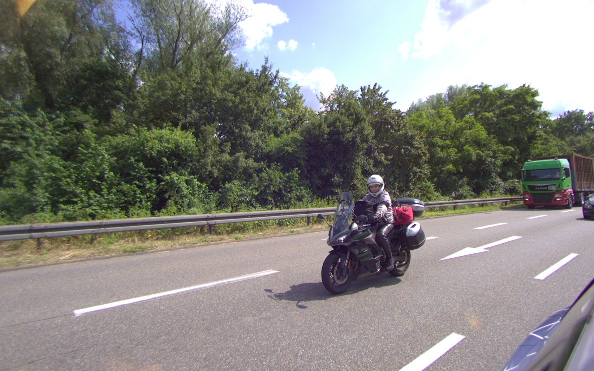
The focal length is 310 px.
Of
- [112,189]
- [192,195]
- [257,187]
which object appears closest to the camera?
[112,189]

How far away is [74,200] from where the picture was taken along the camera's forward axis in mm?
10251

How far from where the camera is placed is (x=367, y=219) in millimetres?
4450

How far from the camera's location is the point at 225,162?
14451 mm

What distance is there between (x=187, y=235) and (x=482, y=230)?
9.66 m

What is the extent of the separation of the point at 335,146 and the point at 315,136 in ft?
4.83

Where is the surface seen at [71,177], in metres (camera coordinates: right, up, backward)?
(-7.46, 0.14, -10.32)

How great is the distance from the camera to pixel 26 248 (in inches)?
278

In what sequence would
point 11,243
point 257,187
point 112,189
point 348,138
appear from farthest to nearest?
1. point 348,138
2. point 257,187
3. point 112,189
4. point 11,243

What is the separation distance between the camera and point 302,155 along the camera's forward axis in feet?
52.6

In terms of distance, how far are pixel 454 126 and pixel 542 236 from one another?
2426 cm

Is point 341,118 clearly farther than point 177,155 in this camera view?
Yes

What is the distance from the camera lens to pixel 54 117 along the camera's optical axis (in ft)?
59.2

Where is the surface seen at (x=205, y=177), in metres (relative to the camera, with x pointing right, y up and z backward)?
(-3.90, 0.20, -13.75)

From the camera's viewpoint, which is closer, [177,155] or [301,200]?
[177,155]

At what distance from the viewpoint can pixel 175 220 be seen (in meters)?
8.63

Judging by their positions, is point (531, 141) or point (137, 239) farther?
point (531, 141)

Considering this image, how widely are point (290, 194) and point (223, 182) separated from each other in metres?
3.28

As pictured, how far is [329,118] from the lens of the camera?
17623 mm

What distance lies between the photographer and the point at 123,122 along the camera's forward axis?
53.2 ft

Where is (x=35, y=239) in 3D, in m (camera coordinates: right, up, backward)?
(-5.70, -1.23, -6.80)

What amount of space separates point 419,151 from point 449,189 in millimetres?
10277

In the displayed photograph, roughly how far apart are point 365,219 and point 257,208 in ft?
27.5
